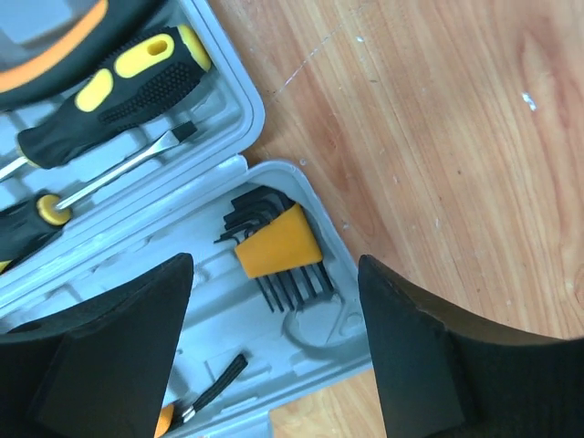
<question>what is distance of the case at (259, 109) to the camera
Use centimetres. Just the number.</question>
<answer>13.3</answer>
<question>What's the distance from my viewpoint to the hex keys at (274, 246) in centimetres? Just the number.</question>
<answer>16.3</answer>
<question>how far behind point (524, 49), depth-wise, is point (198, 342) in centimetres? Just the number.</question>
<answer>4.0</answer>
